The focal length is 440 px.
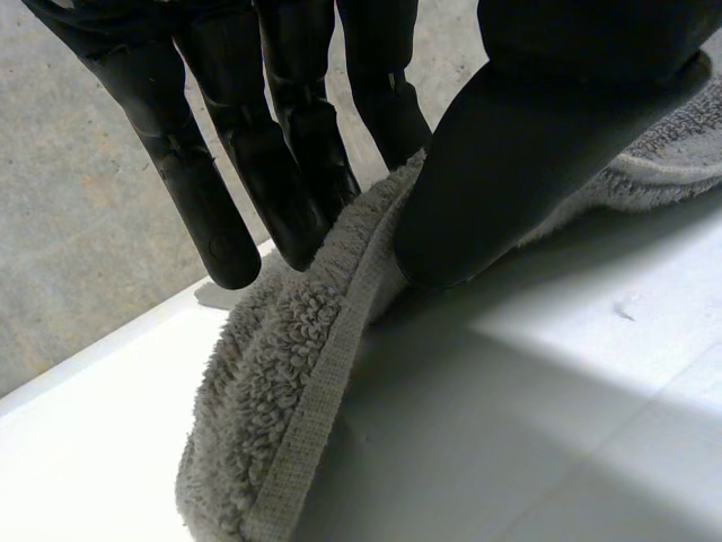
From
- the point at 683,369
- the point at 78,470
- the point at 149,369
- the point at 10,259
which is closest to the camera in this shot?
the point at 683,369

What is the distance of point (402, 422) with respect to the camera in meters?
0.120

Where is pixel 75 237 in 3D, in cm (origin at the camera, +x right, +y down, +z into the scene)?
(-33.9, -4.4, 51.8)

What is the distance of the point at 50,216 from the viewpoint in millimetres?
507

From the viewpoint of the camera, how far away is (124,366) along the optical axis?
1.126 feet

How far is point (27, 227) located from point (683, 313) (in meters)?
0.609

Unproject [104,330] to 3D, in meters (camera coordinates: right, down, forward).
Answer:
(-0.318, 0.068, 0.543)

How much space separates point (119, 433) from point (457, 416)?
19.1cm

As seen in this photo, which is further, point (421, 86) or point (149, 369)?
point (421, 86)

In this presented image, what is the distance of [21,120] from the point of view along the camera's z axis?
0.485 metres

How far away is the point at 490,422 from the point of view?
0.348 ft

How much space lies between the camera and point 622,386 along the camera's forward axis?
9.7 centimetres

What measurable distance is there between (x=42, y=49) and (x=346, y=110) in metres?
0.354

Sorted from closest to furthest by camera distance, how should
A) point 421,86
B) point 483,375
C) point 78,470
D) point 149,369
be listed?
point 483,375 < point 78,470 < point 149,369 < point 421,86

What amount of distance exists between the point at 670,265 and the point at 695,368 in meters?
0.044

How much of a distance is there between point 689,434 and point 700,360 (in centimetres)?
2.0

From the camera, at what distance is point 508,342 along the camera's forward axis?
129 mm

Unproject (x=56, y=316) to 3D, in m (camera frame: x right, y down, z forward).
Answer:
(-0.364, 0.050, 0.524)

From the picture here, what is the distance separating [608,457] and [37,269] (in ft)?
1.976

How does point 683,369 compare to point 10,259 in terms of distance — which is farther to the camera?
point 10,259

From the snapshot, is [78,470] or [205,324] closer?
[78,470]

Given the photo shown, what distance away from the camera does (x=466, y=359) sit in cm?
13.1

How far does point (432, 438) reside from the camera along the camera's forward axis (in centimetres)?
11.0
